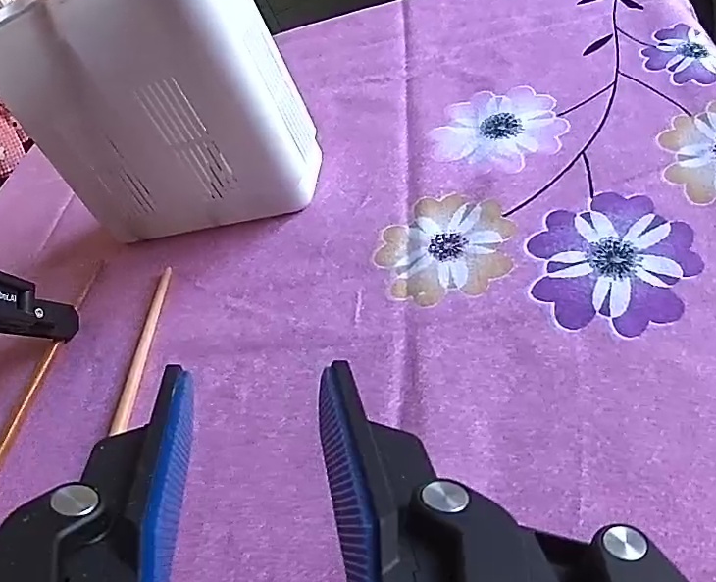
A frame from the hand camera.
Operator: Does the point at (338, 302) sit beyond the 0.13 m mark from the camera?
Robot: yes
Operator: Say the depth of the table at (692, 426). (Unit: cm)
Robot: 17.3 cm
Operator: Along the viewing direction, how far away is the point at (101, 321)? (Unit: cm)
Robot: 31.0 cm
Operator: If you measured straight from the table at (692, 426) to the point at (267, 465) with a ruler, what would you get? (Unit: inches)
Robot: 6.0 in
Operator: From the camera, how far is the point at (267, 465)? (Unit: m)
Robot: 0.220 m
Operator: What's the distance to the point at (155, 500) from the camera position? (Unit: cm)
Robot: 8.0 cm
